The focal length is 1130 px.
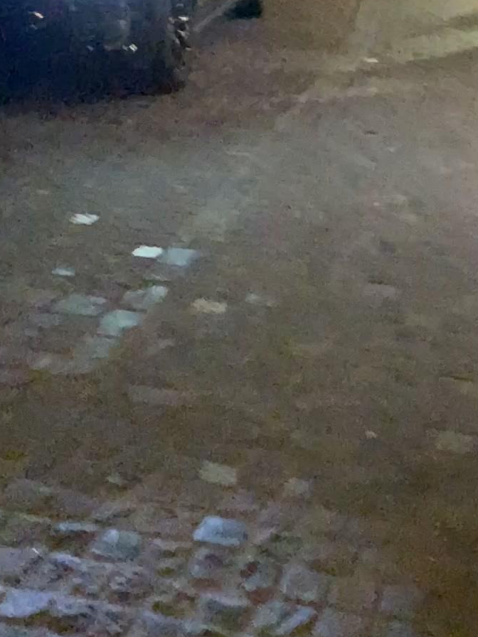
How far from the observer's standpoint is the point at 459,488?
8.36ft

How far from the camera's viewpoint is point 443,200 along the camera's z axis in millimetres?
4522

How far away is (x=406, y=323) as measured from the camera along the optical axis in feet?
11.1

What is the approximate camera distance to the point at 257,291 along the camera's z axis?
3.62 metres

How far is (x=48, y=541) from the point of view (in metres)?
2.37

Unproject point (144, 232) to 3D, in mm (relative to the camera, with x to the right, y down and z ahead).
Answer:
(-337, -310, 4100)

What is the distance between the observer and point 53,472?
8.59ft

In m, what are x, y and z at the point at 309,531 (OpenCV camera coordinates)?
(0.15, 0.45, 2.41)

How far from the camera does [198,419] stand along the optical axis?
9.34 ft

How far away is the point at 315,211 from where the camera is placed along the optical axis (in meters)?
4.38

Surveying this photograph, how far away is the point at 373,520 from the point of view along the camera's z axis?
244 cm
